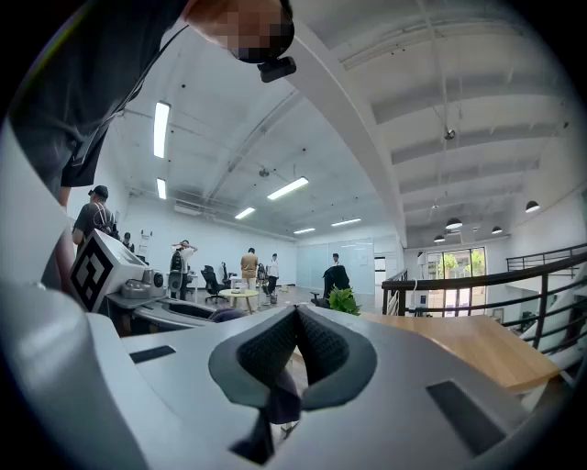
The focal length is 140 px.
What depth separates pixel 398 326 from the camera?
2.275 feet

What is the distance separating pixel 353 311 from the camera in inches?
22.47

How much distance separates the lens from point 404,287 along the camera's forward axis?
0.965m
